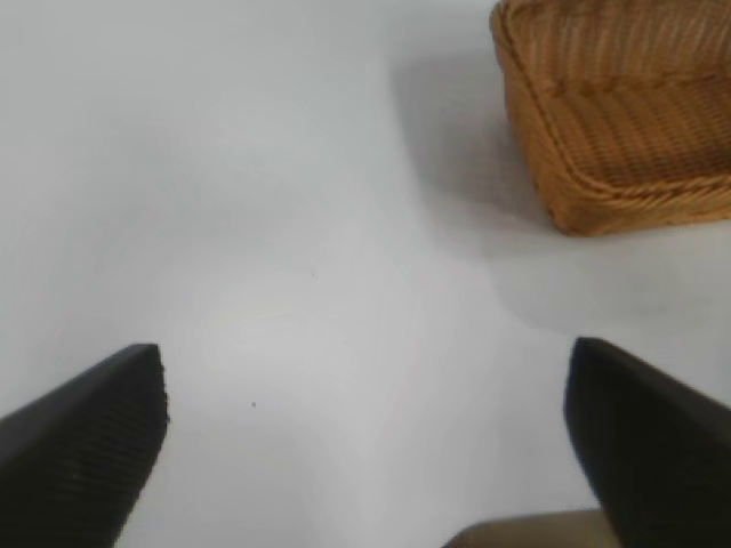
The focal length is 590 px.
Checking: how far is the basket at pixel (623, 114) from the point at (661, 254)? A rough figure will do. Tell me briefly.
Roughly 121 millimetres in a straight line.
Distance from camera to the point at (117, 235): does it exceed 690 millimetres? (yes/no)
no
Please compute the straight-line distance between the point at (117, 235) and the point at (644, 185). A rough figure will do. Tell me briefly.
345 millimetres
